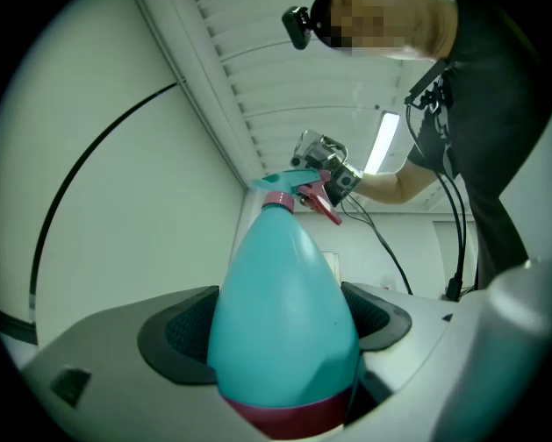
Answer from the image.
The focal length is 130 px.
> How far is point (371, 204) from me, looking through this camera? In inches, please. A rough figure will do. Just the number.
94
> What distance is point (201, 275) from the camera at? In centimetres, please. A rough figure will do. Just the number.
128
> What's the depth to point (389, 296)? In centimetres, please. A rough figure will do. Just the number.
6
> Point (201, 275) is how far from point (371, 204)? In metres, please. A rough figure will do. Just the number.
3.15
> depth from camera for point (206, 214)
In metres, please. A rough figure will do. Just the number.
1.40
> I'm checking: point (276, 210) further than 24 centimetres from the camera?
Nope
